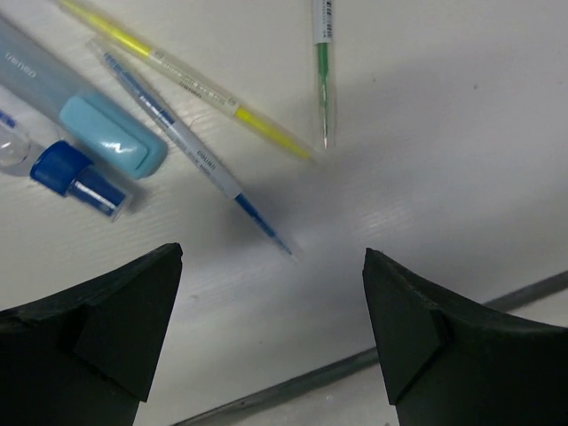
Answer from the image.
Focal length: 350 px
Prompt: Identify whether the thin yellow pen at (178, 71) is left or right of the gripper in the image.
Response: left

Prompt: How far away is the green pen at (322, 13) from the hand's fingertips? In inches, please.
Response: 4.9

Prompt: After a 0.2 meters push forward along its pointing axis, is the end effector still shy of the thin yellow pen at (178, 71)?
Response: no

